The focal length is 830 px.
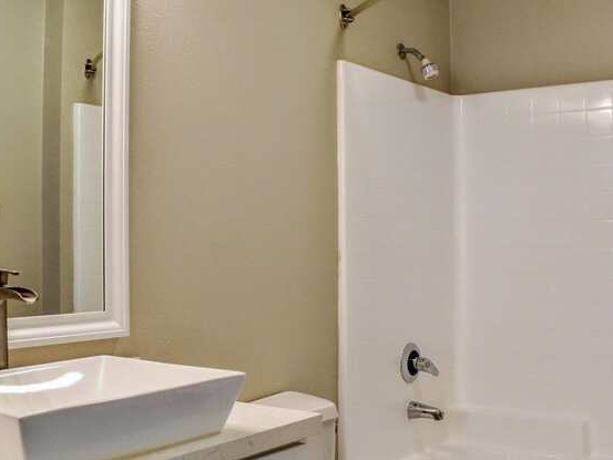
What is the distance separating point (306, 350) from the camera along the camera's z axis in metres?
2.42

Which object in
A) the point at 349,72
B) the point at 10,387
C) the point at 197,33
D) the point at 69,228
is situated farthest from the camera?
the point at 349,72

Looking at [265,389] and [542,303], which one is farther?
[542,303]

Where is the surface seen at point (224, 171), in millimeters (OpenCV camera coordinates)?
(-209, -150, 2111)

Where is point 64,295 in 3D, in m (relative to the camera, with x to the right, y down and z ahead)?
(-0.50, 0.13, 1.70)

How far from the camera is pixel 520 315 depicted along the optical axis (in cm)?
303

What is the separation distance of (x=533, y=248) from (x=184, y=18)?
5.31ft

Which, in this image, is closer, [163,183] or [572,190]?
[163,183]

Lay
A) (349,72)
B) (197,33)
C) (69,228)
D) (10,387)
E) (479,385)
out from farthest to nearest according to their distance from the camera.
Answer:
1. (479,385)
2. (349,72)
3. (197,33)
4. (69,228)
5. (10,387)

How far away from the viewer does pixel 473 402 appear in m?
3.08

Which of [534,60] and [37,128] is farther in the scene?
[534,60]

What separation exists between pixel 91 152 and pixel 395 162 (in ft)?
4.20

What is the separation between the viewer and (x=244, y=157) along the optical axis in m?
2.18

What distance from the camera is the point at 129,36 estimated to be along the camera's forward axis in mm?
1835

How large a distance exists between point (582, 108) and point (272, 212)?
1.32 meters

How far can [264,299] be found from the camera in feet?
7.37

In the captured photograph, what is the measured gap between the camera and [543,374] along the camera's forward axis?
2.98 m

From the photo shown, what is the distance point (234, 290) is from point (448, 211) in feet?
3.98

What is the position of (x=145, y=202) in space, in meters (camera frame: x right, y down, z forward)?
(-0.37, -0.06, 1.89)

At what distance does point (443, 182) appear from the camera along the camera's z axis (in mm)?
3067

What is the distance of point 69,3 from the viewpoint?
67.6 inches

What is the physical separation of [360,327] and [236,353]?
0.57 metres

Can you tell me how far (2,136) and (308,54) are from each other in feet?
3.54
